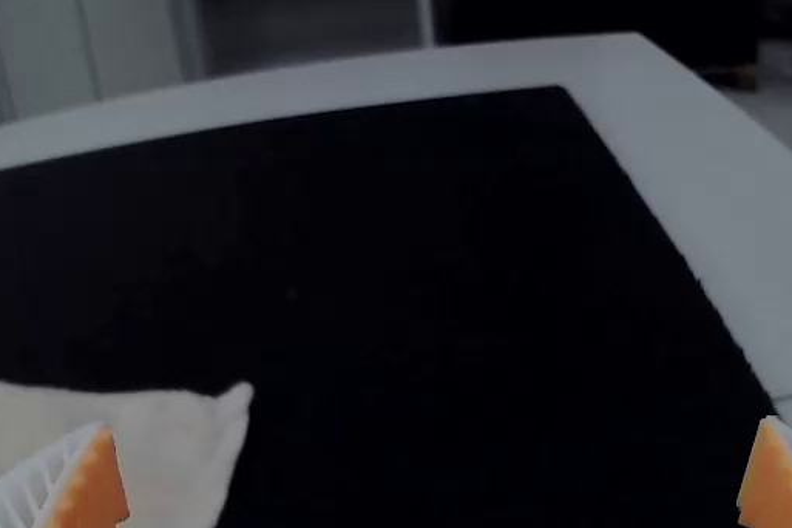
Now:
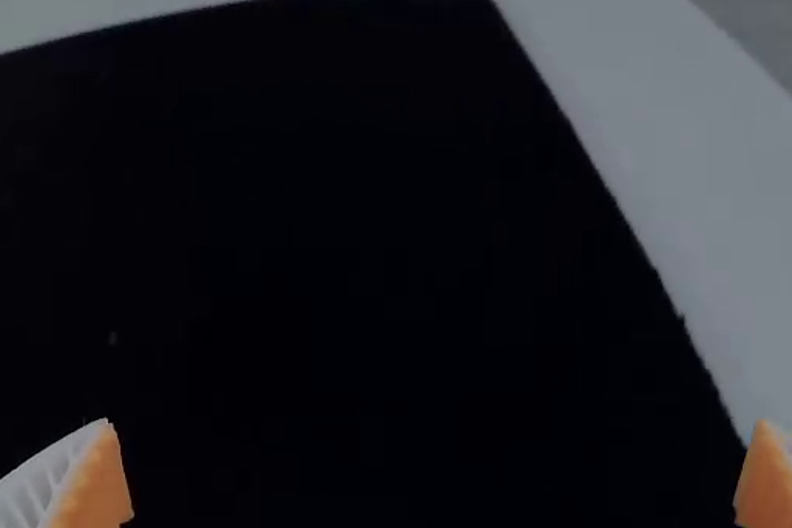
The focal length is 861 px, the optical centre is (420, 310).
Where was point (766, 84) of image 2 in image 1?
[787, 152]
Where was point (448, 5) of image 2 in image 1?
[543, 107]
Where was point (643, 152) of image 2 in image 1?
[685, 192]
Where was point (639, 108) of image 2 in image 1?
[685, 169]
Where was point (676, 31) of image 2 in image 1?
[720, 123]
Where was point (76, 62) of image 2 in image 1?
[247, 139]
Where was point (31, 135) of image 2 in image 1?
[215, 180]
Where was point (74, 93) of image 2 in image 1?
[249, 157]
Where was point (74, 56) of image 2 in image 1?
[244, 135]
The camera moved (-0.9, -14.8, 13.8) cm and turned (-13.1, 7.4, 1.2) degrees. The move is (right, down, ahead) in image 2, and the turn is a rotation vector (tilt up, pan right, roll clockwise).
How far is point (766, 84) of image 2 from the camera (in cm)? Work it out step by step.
Same point in image 1: (787, 152)
Lens distortion: too large to triangulate
Depth: about 55.1 cm
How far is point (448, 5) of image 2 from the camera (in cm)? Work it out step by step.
Same point in image 1: (543, 107)
Lens distortion: too large to triangulate
Depth: about 61.2 cm
